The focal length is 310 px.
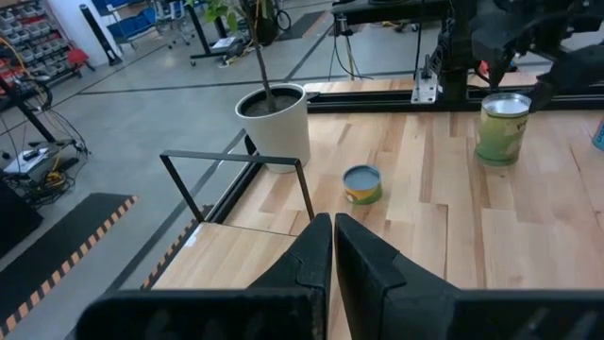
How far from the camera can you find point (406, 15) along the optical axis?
93.4cm

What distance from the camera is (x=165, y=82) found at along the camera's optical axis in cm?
419.2

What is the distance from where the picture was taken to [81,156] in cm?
295.4

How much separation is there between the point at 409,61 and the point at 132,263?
2954 millimetres

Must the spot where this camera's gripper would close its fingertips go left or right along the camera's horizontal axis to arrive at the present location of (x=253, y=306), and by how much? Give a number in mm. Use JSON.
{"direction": "left", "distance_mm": 16}

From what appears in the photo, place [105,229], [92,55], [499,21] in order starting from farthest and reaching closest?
[92,55], [105,229], [499,21]

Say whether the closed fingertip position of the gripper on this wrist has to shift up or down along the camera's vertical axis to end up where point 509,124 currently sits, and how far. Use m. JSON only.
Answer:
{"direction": "up", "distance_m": 0.093}

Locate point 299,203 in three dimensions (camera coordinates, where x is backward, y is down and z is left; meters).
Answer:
(-0.539, 0.054, 0.009)

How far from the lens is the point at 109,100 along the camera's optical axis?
408.0cm

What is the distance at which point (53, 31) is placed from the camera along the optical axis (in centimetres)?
471.4

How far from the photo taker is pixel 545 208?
0.426m

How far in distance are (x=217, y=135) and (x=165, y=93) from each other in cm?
163.0

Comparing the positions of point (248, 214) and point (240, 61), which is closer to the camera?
point (248, 214)

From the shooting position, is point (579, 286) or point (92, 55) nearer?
point (579, 286)

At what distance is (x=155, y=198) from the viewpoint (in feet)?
7.081

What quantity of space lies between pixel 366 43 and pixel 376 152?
3524 mm

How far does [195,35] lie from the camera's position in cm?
530.0

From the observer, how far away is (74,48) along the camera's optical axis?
16.244 feet

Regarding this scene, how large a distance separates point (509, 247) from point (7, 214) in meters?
2.758

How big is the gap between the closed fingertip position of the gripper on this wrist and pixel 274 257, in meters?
0.310

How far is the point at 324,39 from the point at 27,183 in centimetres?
369.1

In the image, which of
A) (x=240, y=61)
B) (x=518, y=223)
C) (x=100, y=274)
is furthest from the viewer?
(x=240, y=61)

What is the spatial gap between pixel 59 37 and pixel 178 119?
11.292 feet

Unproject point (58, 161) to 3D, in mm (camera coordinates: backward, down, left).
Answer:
(-2838, -103, 2308)

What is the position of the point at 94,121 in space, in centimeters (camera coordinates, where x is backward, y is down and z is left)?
(-360.5, -61.4, 249.9)

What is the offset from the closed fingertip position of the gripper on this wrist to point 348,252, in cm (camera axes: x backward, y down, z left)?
(2.9, 0.2, -0.1)
